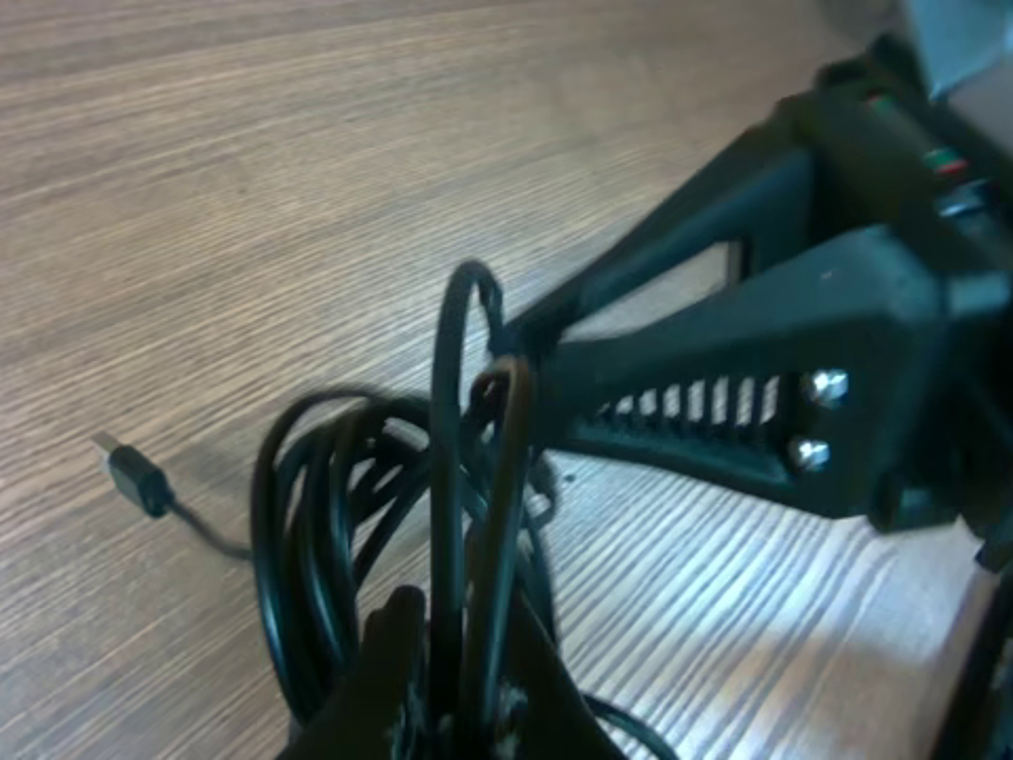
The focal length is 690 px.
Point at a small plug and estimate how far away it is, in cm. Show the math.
Location: (138, 478)
Endpoints: (91, 441), (170, 505)
Span in pixels = √((170 - 91)² + (505 - 441)²) = 102 px
Physical span ≈ 3.4 cm
Depth = focal length · physical span / span in pixels = 690 · 3.4 / 102 = 23.0 cm
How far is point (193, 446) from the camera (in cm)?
24.5
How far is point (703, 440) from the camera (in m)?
0.15
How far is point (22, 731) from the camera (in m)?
0.20
